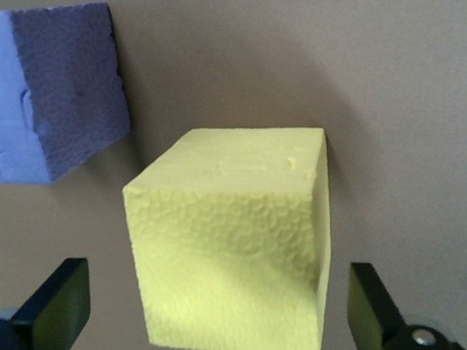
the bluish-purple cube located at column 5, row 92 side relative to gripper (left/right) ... Left
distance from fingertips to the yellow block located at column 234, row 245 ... 0.042m
